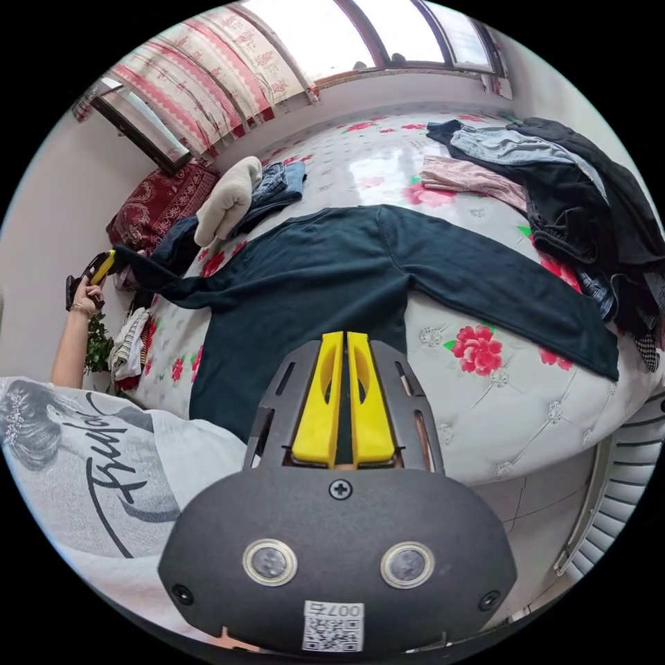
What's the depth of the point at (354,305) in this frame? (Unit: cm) 37.5cm from the camera.
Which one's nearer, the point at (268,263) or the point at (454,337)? The point at (454,337), it seems.
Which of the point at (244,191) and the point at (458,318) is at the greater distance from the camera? I'd go with the point at (244,191).
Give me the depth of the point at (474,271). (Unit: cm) It's about 31.8cm away.
